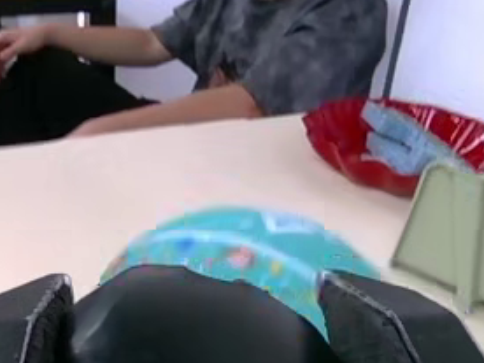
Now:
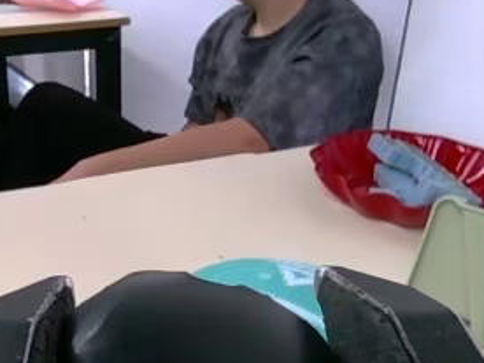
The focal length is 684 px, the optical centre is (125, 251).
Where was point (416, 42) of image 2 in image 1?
[418, 11]
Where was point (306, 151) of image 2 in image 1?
[298, 118]
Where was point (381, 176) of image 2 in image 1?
[373, 144]
